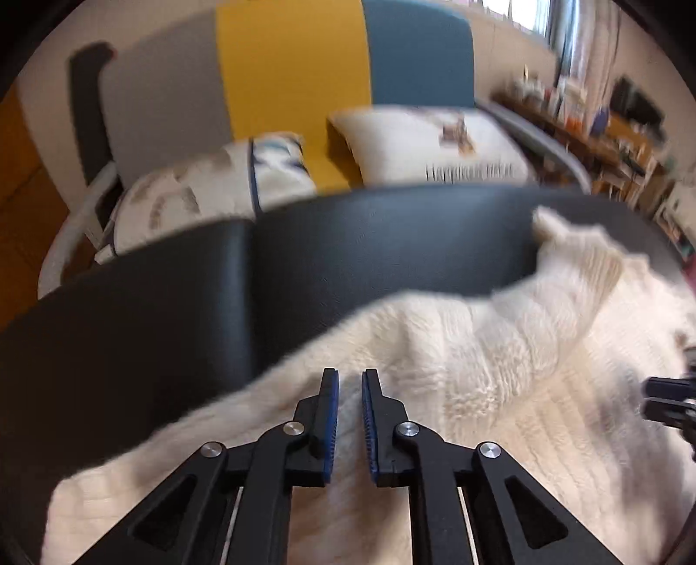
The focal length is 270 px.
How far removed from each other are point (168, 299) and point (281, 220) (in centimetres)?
13.0

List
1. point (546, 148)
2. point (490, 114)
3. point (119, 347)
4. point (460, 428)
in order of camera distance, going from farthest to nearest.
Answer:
point (490, 114) > point (546, 148) > point (119, 347) > point (460, 428)

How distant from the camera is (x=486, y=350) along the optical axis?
0.430ft

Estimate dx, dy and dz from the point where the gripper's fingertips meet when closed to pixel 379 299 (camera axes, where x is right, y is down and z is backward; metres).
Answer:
(0.023, -0.039, -0.059)

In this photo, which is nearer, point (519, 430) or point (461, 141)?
point (519, 430)

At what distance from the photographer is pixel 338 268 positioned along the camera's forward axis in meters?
0.207

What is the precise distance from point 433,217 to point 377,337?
0.157 m

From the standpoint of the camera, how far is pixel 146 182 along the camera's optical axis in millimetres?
539

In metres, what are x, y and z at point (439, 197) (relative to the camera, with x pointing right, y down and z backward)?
(0.099, -0.118, -0.261)

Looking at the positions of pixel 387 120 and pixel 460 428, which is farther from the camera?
pixel 387 120

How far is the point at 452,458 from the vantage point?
0.069 metres

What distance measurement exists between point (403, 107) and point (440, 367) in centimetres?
77.6

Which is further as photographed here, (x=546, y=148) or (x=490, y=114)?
(x=490, y=114)

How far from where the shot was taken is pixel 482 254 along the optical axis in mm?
215

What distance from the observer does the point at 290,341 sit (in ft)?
0.576

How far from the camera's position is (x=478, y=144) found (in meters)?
0.530

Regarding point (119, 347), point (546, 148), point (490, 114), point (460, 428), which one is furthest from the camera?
point (490, 114)

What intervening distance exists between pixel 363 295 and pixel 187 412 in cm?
14.9

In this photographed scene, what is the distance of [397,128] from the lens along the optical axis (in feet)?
1.745

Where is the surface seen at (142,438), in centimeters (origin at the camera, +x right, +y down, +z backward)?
(-14.6, 9.4, -13.1)

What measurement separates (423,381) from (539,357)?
0.074 metres

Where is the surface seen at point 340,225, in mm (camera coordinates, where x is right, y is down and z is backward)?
(-7, -73, -235)

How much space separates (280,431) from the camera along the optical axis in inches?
3.02

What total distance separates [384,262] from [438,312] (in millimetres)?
77

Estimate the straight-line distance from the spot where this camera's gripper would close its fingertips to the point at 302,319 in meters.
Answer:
0.068

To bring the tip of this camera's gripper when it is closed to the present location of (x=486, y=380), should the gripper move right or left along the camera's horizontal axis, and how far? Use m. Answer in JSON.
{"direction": "right", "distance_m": 0.071}

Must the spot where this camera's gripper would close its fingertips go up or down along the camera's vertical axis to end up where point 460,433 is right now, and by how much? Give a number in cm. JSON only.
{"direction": "down", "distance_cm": 2.9}
